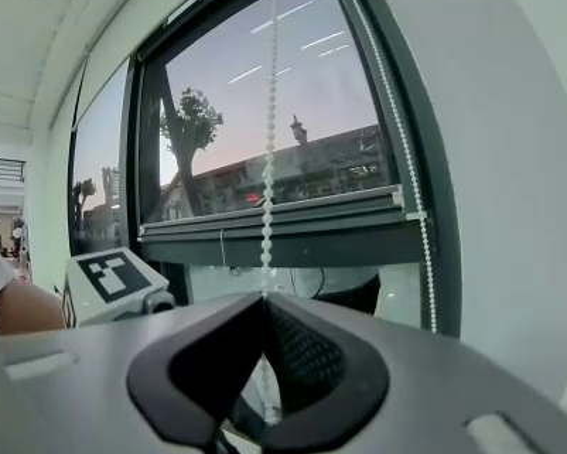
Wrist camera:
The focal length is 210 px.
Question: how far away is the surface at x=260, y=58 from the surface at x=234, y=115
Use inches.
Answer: 6.4

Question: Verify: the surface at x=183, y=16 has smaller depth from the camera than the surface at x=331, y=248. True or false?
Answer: False.

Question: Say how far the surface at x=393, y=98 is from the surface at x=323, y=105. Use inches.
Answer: 5.7

